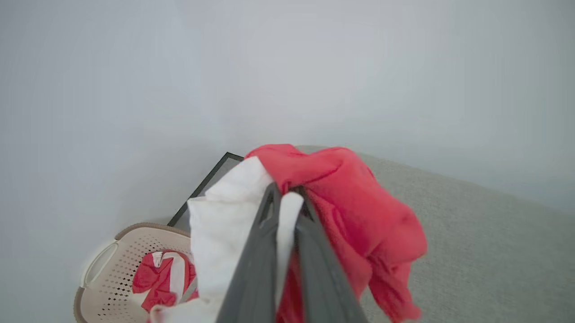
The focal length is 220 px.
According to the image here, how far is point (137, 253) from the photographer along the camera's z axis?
1.791ft

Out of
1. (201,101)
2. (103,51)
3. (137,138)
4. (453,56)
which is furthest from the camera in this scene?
(201,101)

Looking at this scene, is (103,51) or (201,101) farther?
(201,101)

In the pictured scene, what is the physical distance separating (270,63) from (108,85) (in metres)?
0.334

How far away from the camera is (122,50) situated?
1.391ft

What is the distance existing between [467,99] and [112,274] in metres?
0.833

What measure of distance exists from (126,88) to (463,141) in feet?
2.292

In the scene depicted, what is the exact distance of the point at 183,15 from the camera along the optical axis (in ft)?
1.559

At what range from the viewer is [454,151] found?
0.439m

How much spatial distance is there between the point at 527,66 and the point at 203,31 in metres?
0.600

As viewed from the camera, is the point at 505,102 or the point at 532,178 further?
the point at 532,178

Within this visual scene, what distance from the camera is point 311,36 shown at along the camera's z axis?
40.1 cm

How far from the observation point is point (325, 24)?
0.376 meters

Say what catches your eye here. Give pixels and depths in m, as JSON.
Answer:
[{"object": "pale perforated laundry basket", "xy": [96, 269], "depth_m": 0.488}]

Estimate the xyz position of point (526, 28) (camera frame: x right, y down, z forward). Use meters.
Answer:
(0.317, -0.192, 0.267)

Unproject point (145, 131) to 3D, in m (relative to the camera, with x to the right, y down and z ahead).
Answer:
(-0.351, -0.100, 0.532)

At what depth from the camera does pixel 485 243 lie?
26.8 centimetres

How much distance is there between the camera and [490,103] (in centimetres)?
35.1
